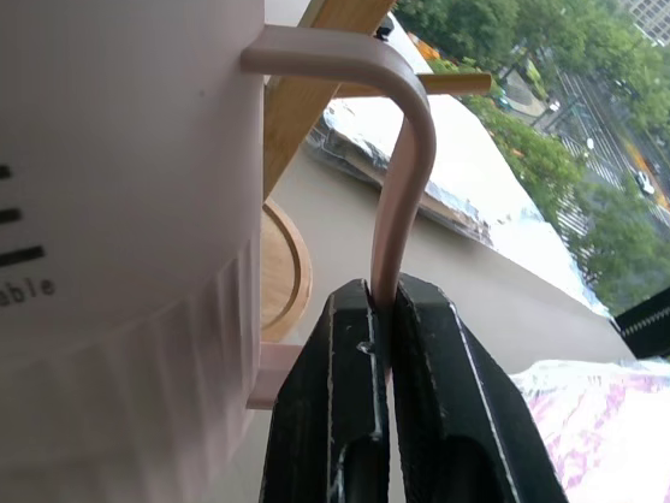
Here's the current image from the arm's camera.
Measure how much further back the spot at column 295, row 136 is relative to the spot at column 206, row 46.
Approx. 10.8 cm.

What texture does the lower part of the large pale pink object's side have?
Vertical ridges or grooves

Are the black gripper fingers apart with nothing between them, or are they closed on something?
The black gripper fingers are closed on something.

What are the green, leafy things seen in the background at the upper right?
They are trees.

